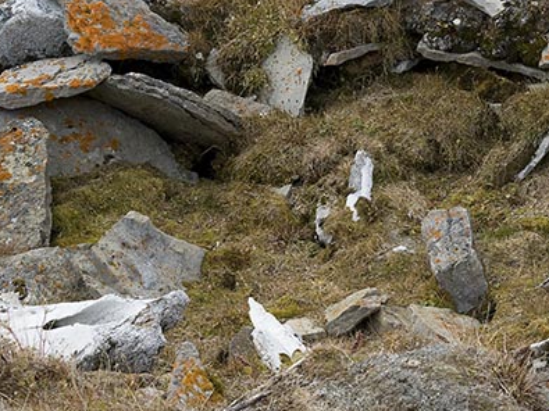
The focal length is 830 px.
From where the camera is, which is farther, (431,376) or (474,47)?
(474,47)

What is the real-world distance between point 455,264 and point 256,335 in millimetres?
1453

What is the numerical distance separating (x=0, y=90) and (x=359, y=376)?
17.1 feet

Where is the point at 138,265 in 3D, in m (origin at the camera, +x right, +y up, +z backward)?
(-1.00, -0.45, -6.21)

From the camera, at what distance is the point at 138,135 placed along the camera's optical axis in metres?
7.88

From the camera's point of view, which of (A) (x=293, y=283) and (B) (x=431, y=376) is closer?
(B) (x=431, y=376)

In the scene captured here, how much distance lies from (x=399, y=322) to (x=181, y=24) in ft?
16.4

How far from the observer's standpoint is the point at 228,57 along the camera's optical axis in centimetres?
851

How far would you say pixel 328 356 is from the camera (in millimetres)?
3840

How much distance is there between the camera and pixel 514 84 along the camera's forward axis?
7458 mm

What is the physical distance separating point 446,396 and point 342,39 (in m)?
5.61

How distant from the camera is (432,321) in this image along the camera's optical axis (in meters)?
4.99

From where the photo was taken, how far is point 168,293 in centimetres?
577

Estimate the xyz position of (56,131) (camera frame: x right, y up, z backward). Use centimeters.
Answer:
(-196, 67, -768)

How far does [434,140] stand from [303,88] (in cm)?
156

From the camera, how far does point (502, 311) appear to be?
5.18m

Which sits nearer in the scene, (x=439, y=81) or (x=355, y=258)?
(x=355, y=258)

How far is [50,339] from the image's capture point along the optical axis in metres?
4.80

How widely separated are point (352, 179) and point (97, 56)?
106 inches

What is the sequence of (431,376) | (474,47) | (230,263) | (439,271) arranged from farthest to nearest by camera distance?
(474,47) → (230,263) → (439,271) → (431,376)

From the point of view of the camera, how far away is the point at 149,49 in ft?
26.8

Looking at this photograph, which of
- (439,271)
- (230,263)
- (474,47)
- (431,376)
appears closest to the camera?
(431,376)

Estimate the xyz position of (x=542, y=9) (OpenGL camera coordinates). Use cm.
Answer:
(247, 182, -751)
